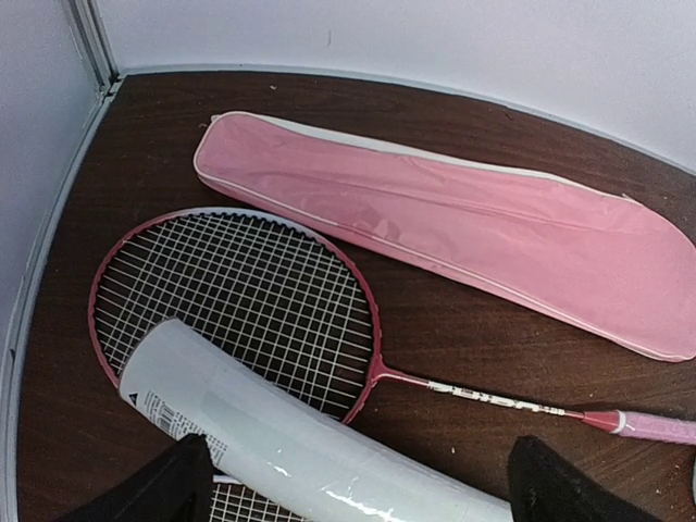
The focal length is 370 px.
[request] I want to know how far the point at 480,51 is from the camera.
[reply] Approx. 39.6 centimeters.
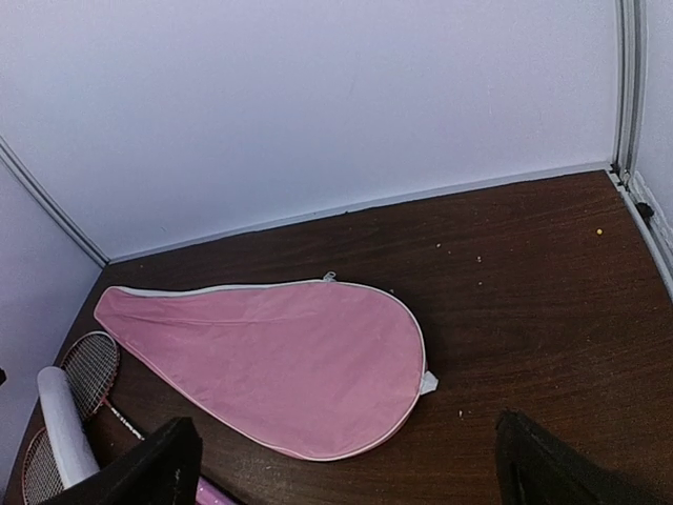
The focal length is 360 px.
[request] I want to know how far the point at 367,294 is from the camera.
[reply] Approx. 40.0 centimeters.
